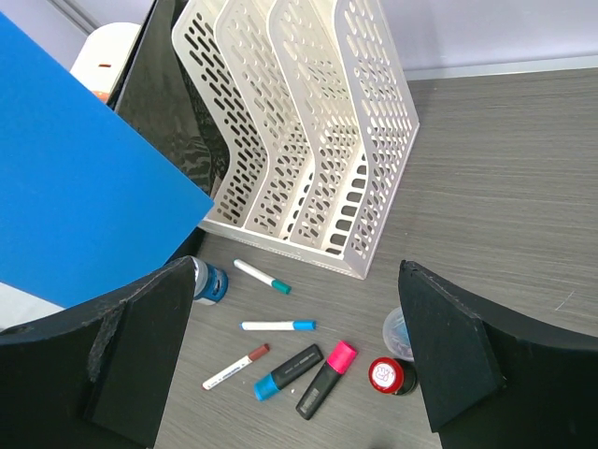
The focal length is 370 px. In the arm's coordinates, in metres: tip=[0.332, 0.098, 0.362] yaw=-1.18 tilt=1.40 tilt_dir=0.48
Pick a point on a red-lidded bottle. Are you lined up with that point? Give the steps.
Red-lidded bottle: pixel (393, 376)
Going straight down, the gripper lands at: (431, 369)
Gap right in the image ≈ -0.028 m
Gap up in the image ≈ -0.013 m
Image right, in the arm's axes = (cos(yaw), sin(yaw)) = (cos(-1.18), sin(-1.18)) = (0.381, -0.925)
Image up, in the arm's axes = (-sin(yaw), cos(yaw)) = (0.925, 0.381)
Move = gap right × image right + gap up × image up = -0.028 × (0.381, -0.925) + (-0.013) × (0.925, 0.381) = (-0.023, 0.021) m
Goal = tip + move = (0.332, 0.098) + (-0.023, 0.021) = (0.309, 0.119) m
Distance to move = √((-0.023)² + 0.021²) = 0.031 m
Lined up (within 0.02 m)? 0.031 ≥ 0.02, so no
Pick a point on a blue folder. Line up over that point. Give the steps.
Blue folder: pixel (96, 208)
Going straight down, the gripper lands at: (431, 369)
Gap right in the image ≈ -0.268 m
Gap up in the image ≈ 0.139 m
Image right, in the arm's axes = (cos(yaw), sin(yaw)) = (cos(-1.18), sin(-1.18)) = (0.381, -0.925)
Image up, in the arm's axes = (-sin(yaw), cos(yaw)) = (0.925, 0.381)
Move = gap right × image right + gap up × image up = -0.268 × (0.381, -0.925) + 0.139 × (0.925, 0.381) = (0.026, 0.301) m
Goal = tip + move = (0.332, 0.098) + (0.026, 0.301) = (0.358, 0.399) m
Distance to move = √(0.026² + 0.301²) = 0.302 m
Lined up before the move (within 0.02 m)? 0.302 ≥ 0.02, so no
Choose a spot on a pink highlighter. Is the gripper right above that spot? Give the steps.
Pink highlighter: pixel (339, 360)
Going straight down, the gripper lands at: (431, 369)
Gap right in the image ≈ -0.107 m
Gap up in the image ≈ 0.015 m
Image right, in the arm's axes = (cos(yaw), sin(yaw)) = (cos(-1.18), sin(-1.18)) = (0.381, -0.925)
Image up, in the arm's axes = (-sin(yaw), cos(yaw)) = (0.925, 0.381)
Move = gap right × image right + gap up × image up = -0.107 × (0.381, -0.925) + 0.015 × (0.925, 0.381) = (-0.027, 0.105) m
Goal = tip + move = (0.332, 0.098) + (-0.027, 0.105) = (0.305, 0.203) m
Distance to move = √((-0.027)² + 0.105²) = 0.108 m
Lined up (within 0.02 m)? 0.108 ≥ 0.02, so no
